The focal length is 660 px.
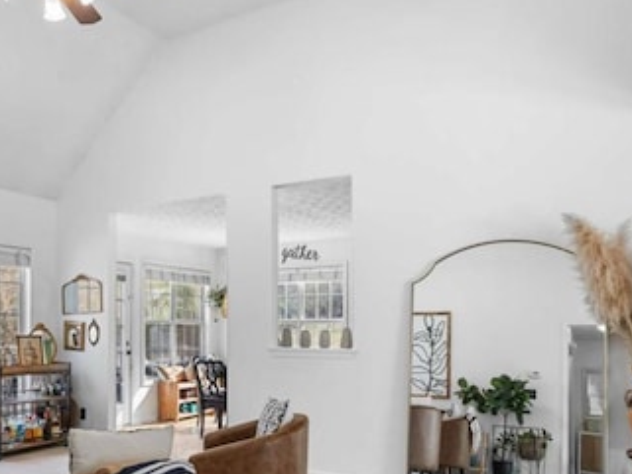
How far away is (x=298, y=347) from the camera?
209 inches

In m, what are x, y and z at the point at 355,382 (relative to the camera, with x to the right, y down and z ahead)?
(0.29, 1.11, 4.97)

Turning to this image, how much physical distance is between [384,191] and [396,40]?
1.12 metres

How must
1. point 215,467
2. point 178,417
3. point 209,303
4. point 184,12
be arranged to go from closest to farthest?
point 215,467, point 184,12, point 178,417, point 209,303

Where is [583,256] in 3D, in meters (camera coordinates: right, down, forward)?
(1.52, 0.13, 4.00)

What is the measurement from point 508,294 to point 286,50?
265cm

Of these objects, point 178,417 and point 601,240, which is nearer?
point 601,240

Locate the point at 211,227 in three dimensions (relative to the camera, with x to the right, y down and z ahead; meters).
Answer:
(-1.35, -0.12, 8.42)

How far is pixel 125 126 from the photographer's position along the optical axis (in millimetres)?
6473

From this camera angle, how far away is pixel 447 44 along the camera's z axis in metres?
4.96

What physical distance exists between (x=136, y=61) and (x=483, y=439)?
4.49 meters

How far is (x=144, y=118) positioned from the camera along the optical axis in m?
6.34

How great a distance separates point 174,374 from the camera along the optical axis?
863cm

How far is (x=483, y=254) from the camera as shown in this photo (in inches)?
181

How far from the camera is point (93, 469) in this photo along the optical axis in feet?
8.18

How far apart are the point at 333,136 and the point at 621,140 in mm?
1967

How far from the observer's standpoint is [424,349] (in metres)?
4.69

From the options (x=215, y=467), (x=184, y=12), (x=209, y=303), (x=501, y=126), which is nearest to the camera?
(x=215, y=467)

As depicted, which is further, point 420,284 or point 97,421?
point 97,421

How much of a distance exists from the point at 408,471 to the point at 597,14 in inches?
126

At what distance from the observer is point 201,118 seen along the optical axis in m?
5.95

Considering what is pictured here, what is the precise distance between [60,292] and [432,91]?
4.38 metres
